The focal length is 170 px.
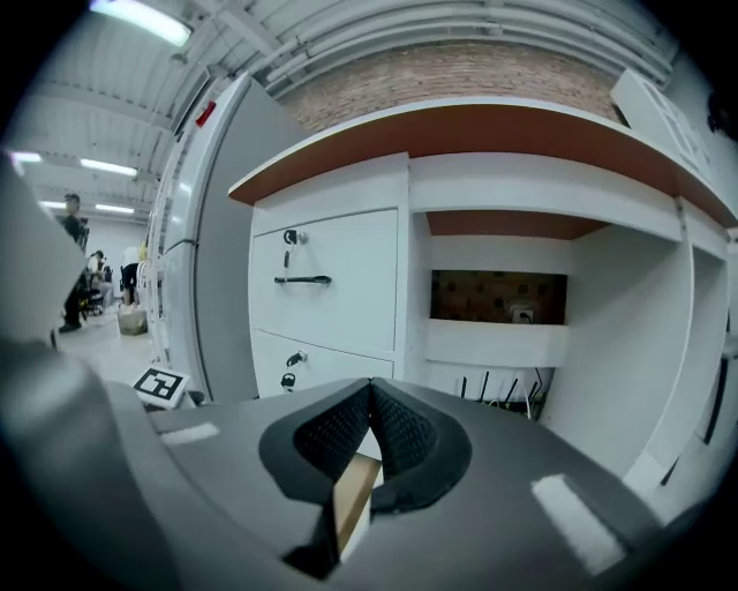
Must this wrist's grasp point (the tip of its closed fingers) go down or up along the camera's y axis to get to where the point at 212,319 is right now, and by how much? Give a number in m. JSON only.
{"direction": "down", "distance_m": 0.043}

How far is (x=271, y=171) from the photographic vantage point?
8.47 inches

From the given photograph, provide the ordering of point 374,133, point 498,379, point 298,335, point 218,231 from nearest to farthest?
1. point 374,133
2. point 298,335
3. point 218,231
4. point 498,379

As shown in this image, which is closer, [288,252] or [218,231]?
[288,252]

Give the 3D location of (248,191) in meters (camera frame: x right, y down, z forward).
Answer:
(-0.234, -0.191, 0.261)

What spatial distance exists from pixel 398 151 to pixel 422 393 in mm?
254

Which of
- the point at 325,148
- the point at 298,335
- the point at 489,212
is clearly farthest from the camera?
the point at 489,212

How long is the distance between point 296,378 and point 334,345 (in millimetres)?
114

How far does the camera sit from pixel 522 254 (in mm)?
451

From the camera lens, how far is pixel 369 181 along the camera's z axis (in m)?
0.206

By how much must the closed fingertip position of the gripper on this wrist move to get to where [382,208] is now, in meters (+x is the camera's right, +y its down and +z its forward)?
(0.020, -0.156, 0.095)

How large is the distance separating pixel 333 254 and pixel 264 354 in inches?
9.93

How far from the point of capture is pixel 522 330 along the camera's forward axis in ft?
1.485

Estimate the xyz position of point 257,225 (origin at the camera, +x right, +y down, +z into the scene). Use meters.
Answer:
(-0.231, -0.134, 0.303)

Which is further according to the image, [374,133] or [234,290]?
[234,290]

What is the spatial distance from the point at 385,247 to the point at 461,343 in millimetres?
490

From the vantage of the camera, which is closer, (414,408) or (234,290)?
(414,408)

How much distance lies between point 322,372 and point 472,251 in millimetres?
549

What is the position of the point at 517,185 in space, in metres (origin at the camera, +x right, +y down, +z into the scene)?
(0.169, -0.124, 0.148)

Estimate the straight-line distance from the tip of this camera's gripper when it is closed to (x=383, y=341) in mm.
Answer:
104

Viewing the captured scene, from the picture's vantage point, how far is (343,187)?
0.222m

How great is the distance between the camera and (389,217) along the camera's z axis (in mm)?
199

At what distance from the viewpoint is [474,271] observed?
2.066ft

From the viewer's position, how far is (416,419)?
0.211 ft

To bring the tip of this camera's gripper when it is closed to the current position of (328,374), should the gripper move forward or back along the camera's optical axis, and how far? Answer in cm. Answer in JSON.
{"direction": "forward", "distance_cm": 13.6}

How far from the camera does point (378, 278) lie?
0.680 ft

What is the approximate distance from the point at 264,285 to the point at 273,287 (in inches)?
1.15
